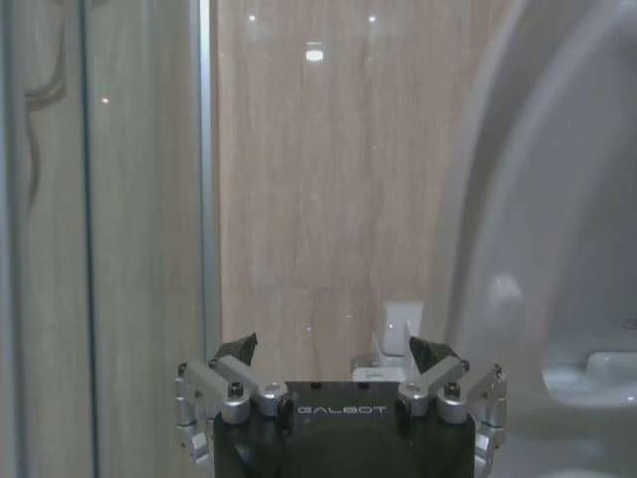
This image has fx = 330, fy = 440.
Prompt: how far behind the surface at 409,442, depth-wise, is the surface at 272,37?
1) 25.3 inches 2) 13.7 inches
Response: 1)

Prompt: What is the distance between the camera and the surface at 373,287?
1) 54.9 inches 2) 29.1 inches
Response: 2)

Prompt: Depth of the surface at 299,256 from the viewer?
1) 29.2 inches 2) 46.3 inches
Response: 1)

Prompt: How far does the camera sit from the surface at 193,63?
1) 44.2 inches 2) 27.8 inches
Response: 2)

